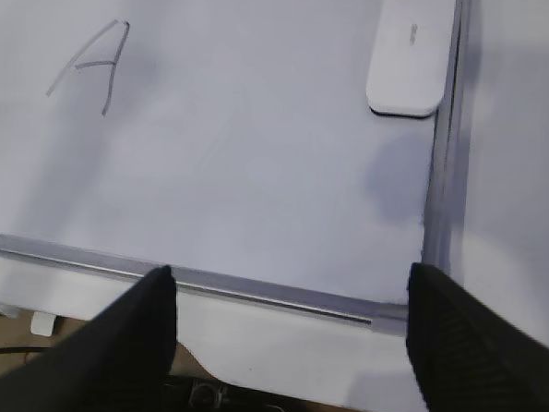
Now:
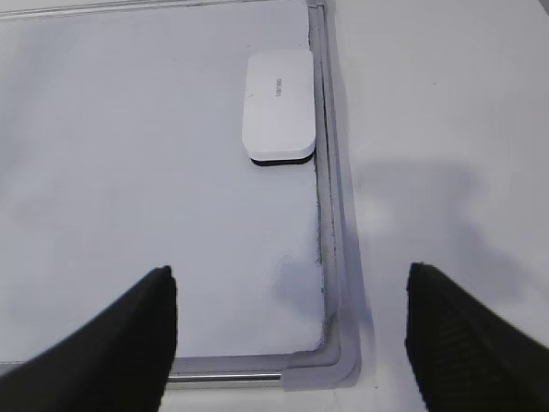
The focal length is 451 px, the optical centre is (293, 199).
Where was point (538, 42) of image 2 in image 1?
out of view
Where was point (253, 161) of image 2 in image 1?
[372, 110]
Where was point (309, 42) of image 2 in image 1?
out of view
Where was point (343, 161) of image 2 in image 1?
[465, 123]
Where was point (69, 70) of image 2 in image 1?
out of view
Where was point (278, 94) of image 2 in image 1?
[411, 42]
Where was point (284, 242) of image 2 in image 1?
[391, 199]
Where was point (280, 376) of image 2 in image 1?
[371, 321]
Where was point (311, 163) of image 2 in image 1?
[431, 119]
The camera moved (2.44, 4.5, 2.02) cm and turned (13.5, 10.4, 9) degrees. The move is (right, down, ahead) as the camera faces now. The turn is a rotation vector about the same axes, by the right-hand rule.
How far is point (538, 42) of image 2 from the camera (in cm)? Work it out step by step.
Same point in image 1: out of view, so can't triangulate
Estimated depth ≈ 44.8 cm
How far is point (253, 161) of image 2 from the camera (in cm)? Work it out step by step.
Same point in image 1: (372, 110)
Lens distortion: small
Without the rotation = (372, 110) rotated by (-13.5, -10.4, -9) degrees = (282, 213)
Shift in y = 213 − 161 = 52 px
Pixels from centre = 213 − 199 = 14 px
Depth = (focal length × move down − pixels from centre × move ahead) ÷ shift = (451 × 4.5 − 14 × 2.02) ÷ 52 = (2029.5 − 28.28) ÷ 52 = 2001.22 ÷ 52 = 38.5 cm
